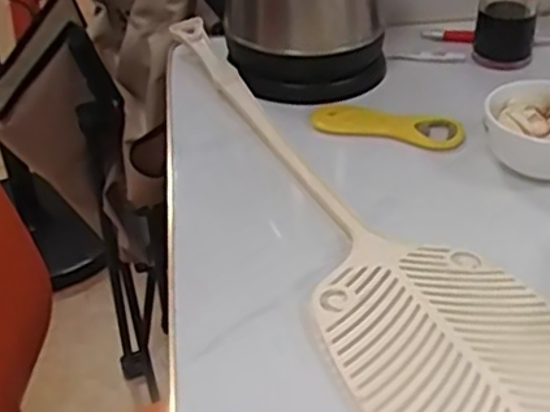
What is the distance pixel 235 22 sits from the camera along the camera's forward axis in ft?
2.357

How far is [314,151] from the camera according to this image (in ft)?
2.270

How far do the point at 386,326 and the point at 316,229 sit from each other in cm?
36.8

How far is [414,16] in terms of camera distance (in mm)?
865

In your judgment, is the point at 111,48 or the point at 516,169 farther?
the point at 111,48

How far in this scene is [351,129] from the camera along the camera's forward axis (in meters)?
0.662

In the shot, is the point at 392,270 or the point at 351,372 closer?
the point at 351,372

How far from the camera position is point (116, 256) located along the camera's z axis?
1.192 metres

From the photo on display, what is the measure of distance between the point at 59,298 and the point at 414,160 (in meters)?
1.098

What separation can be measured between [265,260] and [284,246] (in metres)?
0.025

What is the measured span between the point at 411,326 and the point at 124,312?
969 millimetres

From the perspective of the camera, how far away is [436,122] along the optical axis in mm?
643

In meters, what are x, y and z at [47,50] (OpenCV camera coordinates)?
(-0.298, -0.205, 1.032)

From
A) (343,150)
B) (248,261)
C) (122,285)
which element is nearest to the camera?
(343,150)

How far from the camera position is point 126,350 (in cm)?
140.8

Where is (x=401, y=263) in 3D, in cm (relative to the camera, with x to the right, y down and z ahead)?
(8.2, 3.7, 49.5)

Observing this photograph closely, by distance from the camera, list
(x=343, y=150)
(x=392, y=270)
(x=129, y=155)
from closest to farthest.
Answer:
(x=392, y=270), (x=343, y=150), (x=129, y=155)

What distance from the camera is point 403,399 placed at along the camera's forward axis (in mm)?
414

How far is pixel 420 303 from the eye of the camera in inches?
18.62

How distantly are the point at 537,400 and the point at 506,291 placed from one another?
8.6 cm

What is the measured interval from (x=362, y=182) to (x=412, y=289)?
212mm

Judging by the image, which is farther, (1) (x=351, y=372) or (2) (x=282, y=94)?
(2) (x=282, y=94)

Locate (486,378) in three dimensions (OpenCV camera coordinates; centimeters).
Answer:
(11.9, 9.7, 42.1)
